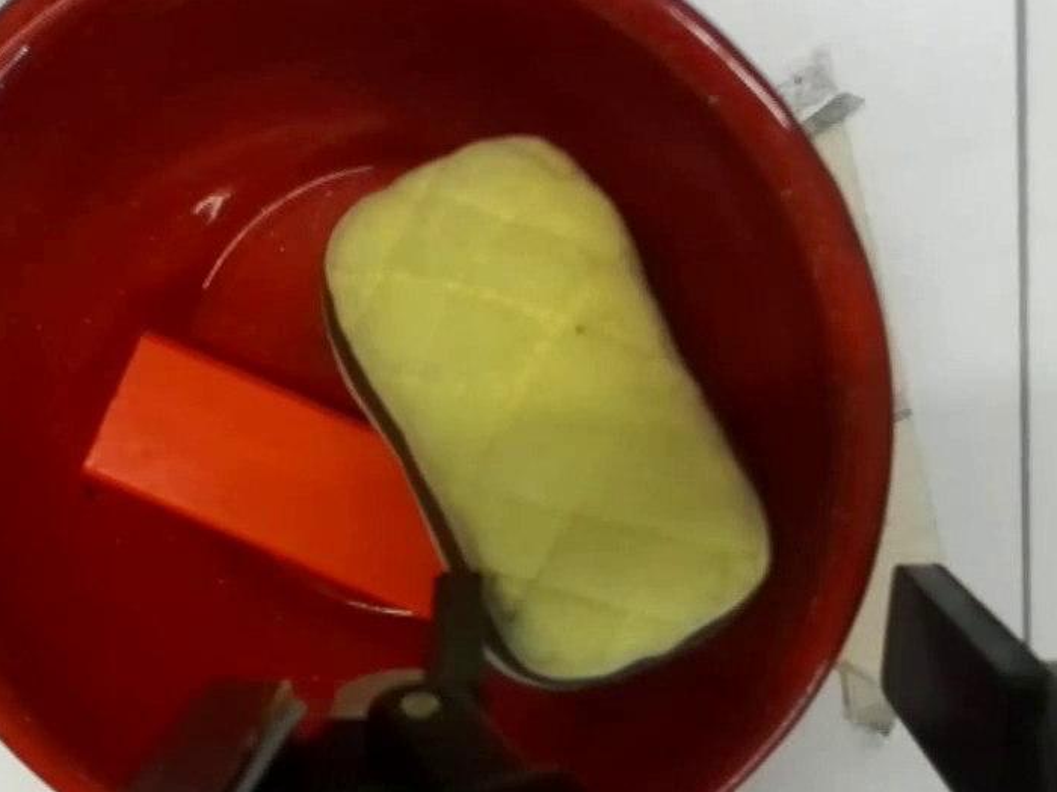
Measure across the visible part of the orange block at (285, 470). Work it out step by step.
Actual size ≈ 2.8 cm
Endpoints: (252, 545), (315, 403)
Apparent size = sqrt((315 - 252)^2 + (545 - 403)^2) = 155 px
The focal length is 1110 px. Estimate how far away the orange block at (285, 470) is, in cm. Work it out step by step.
Distance = focal length * actual size / apparent size = 1110 * 2.8 / 155 = 20.1 cm
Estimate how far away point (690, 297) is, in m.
0.179
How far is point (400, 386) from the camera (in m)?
0.166
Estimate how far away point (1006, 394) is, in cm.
19.8
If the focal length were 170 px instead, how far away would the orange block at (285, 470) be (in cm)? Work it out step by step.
Distance = focal length * actual size / apparent size = 170 * 2.8 / 155 = 3.1 cm
